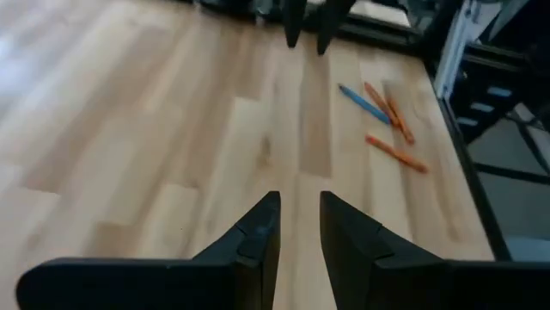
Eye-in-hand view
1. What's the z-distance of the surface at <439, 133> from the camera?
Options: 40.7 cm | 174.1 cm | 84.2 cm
40.7 cm
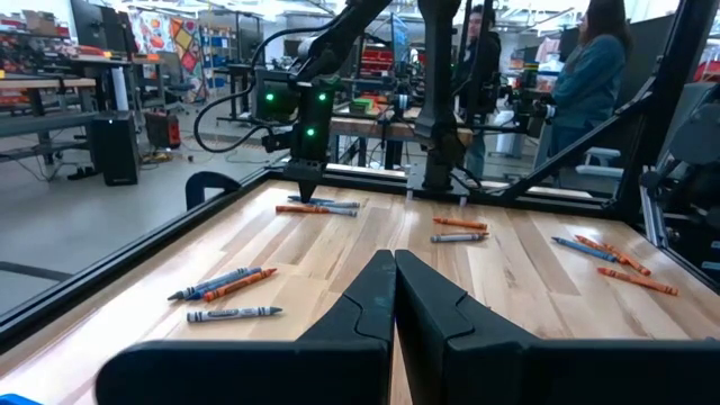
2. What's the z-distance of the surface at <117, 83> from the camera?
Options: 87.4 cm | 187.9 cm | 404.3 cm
404.3 cm
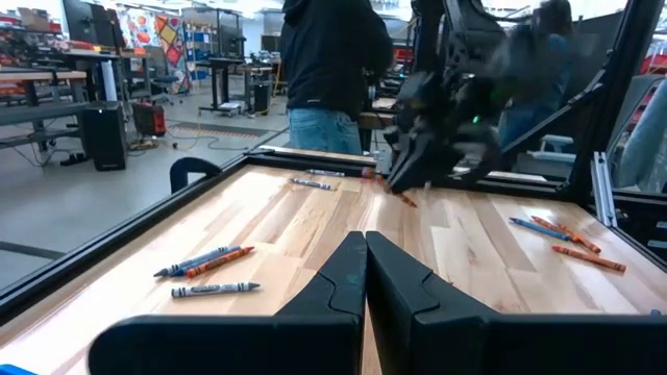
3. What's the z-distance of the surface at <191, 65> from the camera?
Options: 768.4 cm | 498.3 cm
498.3 cm
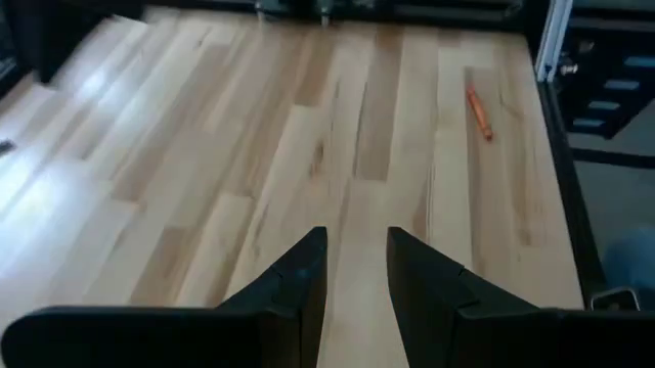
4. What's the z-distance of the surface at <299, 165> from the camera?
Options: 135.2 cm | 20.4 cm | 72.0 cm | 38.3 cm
38.3 cm
